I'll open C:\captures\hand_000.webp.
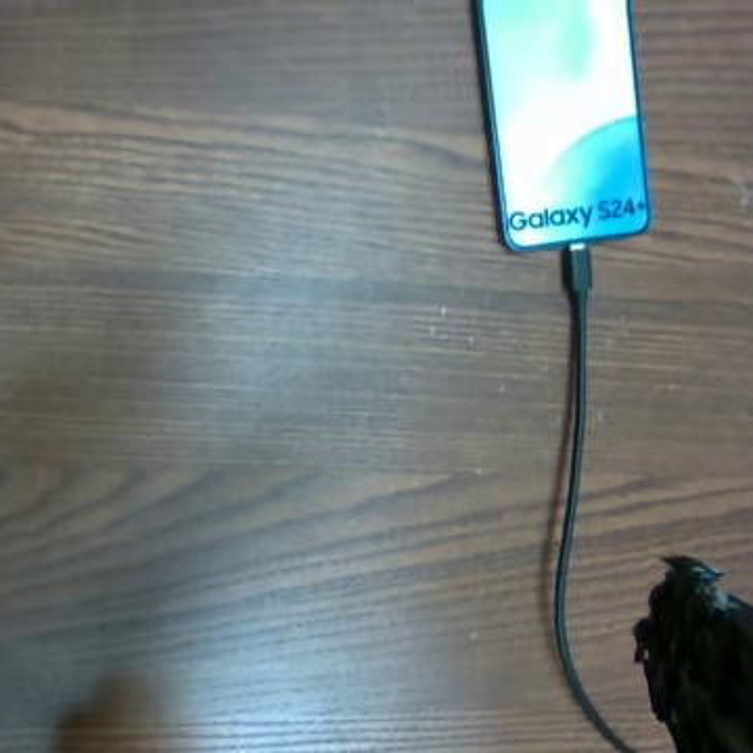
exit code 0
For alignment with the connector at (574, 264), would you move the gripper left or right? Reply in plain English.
To center on the connector at (574, 264), the arm must translate right.
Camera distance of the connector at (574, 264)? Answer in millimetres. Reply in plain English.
Along the camera's viewing axis, the connector at (574, 264) is 328 mm out.
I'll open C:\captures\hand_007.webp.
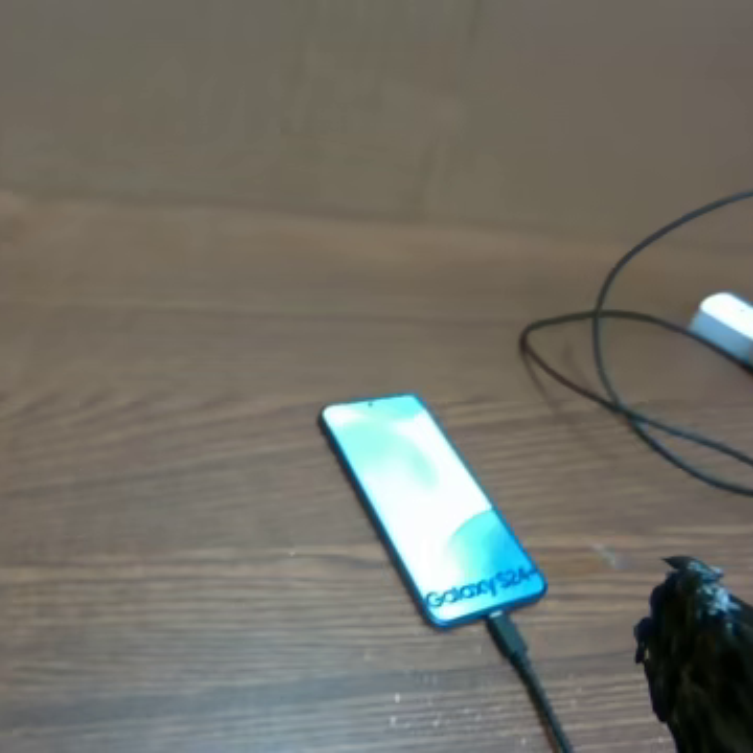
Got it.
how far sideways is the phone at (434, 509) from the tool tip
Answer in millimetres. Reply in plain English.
Taken left-right from the claw, the phone at (434, 509) is located 88 mm to the right.
